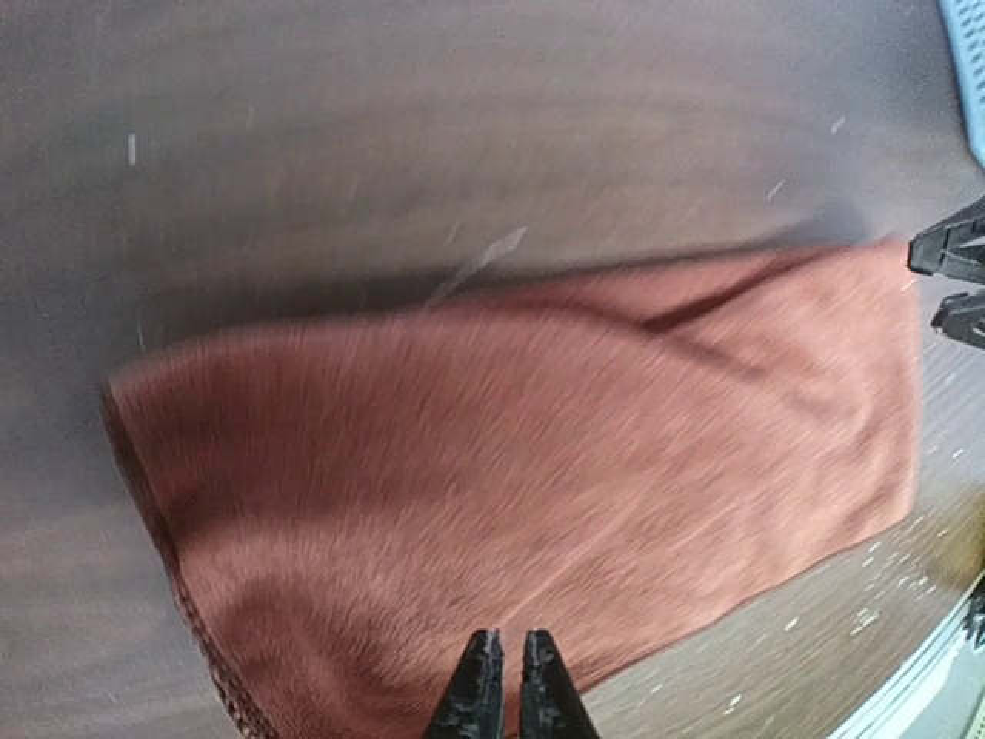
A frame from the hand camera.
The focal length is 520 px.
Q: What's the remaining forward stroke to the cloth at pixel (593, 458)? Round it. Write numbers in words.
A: eight centimetres
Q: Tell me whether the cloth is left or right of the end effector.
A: right
